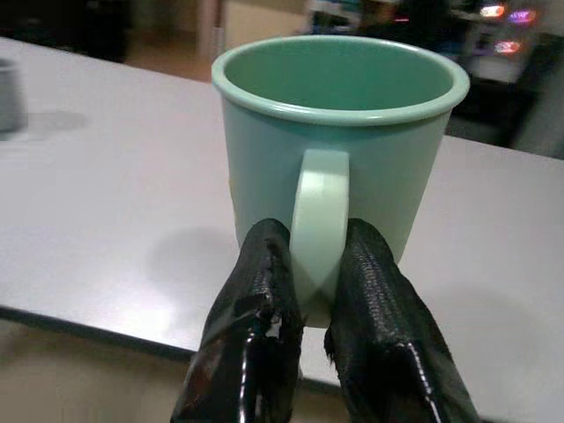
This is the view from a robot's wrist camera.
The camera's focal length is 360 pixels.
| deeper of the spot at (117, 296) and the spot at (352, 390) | the spot at (117, 296) |
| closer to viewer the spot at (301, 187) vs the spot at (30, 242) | the spot at (301, 187) |
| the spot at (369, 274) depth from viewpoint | 6.7 cm |
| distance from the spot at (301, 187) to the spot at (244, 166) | 3.8 cm |
